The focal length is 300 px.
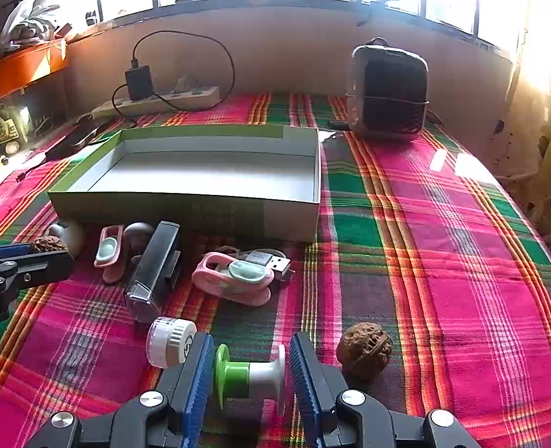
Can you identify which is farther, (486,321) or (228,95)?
(228,95)

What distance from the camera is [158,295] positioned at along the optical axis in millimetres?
158

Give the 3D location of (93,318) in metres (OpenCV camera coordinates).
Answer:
(-0.117, 0.058, 0.161)

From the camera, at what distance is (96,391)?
0.404 ft

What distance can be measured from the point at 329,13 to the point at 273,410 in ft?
2.095

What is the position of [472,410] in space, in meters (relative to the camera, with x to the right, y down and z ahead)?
(0.115, 0.097, 0.117)

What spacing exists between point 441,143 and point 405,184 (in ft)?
0.679

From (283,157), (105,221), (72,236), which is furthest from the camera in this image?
(283,157)

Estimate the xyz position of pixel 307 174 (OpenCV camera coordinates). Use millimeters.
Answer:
(33, -50, 300)

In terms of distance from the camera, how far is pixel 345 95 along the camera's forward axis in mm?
592

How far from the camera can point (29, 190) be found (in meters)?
0.304

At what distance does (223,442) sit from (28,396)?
0.123m

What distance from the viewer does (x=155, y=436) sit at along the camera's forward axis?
0.057 meters

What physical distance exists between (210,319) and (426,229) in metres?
0.194

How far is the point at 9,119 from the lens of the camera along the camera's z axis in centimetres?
42.3

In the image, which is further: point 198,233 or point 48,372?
point 198,233

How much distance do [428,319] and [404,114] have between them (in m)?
0.297

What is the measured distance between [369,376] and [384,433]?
8.2 centimetres

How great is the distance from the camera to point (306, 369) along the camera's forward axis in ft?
0.289

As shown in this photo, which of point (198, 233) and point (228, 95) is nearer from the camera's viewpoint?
point (198, 233)

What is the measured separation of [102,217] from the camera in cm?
23.0

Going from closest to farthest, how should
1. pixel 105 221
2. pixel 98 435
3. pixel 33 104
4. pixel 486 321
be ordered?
pixel 98 435 < pixel 486 321 < pixel 105 221 < pixel 33 104

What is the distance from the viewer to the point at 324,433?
0.205 feet
